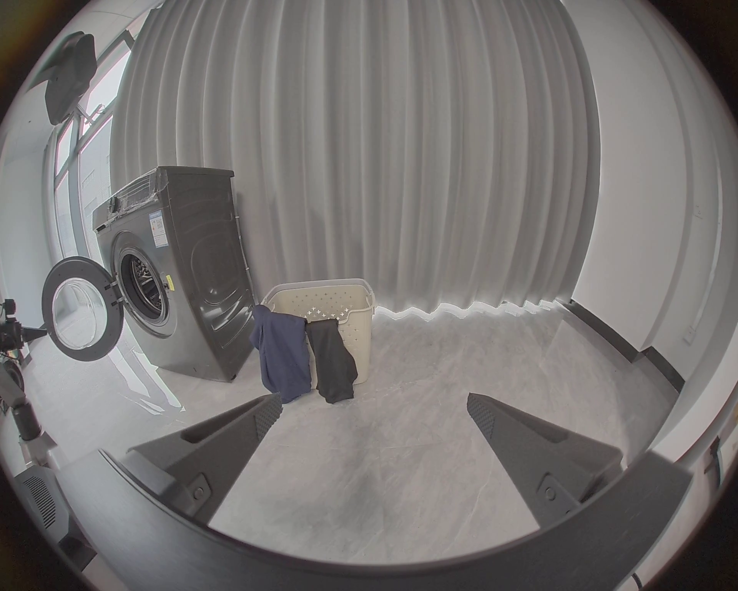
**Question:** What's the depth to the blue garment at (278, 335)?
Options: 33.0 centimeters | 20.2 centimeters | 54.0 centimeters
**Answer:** 54.0 centimeters

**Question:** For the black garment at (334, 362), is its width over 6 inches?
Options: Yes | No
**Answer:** No

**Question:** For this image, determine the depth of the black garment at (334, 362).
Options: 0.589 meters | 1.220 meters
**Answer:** 0.589 meters

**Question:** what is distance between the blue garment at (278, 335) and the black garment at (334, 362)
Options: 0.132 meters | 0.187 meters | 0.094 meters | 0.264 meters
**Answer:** 0.187 meters

